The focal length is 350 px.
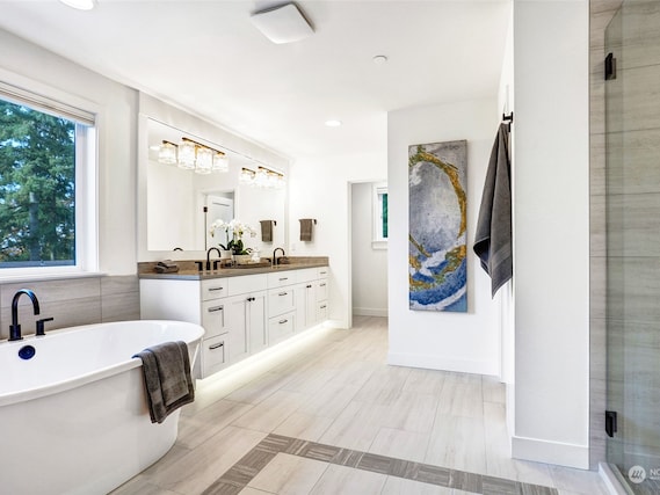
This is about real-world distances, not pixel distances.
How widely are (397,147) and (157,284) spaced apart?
2415 mm

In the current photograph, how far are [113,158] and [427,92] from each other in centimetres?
257

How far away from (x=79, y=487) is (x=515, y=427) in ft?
6.65

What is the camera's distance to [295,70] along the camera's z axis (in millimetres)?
2578

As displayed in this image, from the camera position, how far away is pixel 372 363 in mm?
3363

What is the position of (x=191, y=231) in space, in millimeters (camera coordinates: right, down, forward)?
(-1380, -163, 3584)

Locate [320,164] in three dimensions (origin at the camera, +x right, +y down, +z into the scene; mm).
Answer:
(-125, -1185, 4997)

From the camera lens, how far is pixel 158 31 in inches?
84.1

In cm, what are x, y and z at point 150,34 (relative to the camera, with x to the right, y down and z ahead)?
(-108, -129, 216)

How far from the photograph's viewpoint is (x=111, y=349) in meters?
2.45

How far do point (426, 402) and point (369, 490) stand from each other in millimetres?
1036

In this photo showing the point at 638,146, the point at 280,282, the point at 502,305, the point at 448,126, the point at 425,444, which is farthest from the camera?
the point at 280,282

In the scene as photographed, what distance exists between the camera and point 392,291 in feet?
10.9

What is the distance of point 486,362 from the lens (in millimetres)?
3015

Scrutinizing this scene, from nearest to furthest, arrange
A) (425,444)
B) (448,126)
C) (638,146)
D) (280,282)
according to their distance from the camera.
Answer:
1. (638,146)
2. (425,444)
3. (448,126)
4. (280,282)

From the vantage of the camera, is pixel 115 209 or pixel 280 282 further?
pixel 280 282

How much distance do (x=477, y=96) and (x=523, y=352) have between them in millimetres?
2235

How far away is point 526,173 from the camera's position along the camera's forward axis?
1770 millimetres

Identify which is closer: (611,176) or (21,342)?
(611,176)

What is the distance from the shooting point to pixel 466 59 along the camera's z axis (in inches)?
94.3

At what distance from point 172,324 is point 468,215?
251cm

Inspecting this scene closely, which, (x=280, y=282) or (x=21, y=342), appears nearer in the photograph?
(x=21, y=342)

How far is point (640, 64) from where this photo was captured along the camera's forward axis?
54.7 inches
